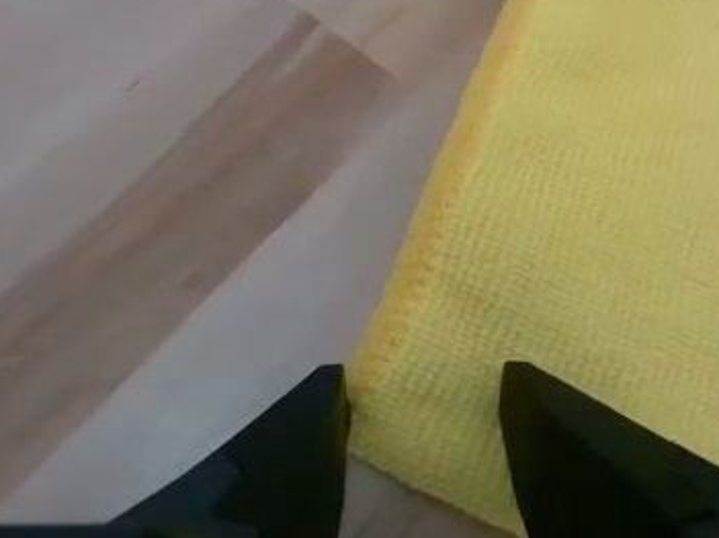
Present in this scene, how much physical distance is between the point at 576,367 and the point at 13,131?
11.0 cm

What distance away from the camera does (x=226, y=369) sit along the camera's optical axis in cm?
11.1

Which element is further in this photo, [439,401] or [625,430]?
[439,401]

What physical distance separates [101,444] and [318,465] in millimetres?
46

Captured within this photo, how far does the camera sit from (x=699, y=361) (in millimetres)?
110

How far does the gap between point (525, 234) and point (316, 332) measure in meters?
0.039

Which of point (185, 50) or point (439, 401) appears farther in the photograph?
point (185, 50)

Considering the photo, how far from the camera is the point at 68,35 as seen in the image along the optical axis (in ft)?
0.435

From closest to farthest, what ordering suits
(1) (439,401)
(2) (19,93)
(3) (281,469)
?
(3) (281,469), (1) (439,401), (2) (19,93)

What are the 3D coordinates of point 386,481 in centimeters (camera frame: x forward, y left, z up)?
(10.4, -0.4, -3.4)

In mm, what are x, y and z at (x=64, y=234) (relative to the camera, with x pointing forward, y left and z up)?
(118, 52, 6)

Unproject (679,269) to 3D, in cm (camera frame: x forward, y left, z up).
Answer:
(11.5, -5.5, 0.0)

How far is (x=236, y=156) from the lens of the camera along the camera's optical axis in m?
0.125

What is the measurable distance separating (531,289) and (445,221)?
0.018m

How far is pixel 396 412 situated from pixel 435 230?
3.1 centimetres

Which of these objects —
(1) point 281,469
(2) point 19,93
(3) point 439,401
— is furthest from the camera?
(2) point 19,93

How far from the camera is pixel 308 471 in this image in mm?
71

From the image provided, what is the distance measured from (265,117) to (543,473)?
82 mm

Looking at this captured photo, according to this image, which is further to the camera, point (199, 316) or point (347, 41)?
point (347, 41)

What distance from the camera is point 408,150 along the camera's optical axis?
0.128 m

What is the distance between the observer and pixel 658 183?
0.120m

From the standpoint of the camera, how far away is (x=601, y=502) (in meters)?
0.070

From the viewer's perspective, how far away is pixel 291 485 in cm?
6.6
